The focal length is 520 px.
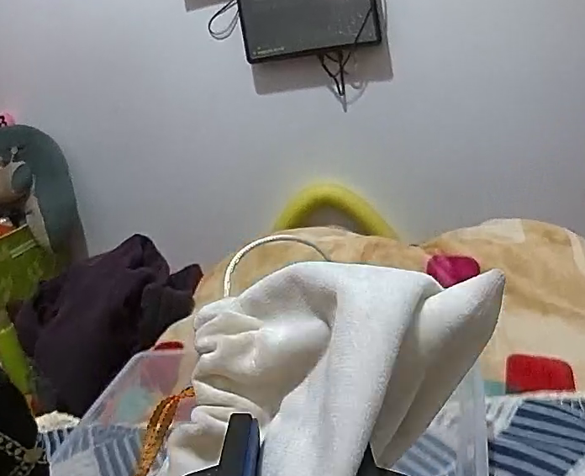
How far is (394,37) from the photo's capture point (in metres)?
1.404

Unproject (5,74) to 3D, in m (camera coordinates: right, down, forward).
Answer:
(-1.081, -0.658, 1.704)

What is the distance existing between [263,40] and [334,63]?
0.712ft

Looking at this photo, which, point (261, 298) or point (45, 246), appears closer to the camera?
point (261, 298)

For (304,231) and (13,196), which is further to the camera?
(13,196)

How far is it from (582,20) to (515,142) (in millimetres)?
439

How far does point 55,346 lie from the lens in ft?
2.523

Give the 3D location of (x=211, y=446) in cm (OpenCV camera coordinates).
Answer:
(-2.0, 5.0, 11.7)

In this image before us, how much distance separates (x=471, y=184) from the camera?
4.890 feet

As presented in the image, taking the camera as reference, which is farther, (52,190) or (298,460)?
(52,190)

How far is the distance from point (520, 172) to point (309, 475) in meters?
1.526

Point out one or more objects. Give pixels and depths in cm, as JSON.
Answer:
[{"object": "white drawstring cloth pouch", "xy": [347, 354], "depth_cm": 10.9}]

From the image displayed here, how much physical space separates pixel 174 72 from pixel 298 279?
5.215ft

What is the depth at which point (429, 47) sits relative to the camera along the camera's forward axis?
1.392m

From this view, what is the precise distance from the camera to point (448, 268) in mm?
755

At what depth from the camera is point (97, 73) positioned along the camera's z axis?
64.21 inches

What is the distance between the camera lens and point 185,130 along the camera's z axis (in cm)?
163.4

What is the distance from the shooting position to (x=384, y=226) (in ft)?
5.165
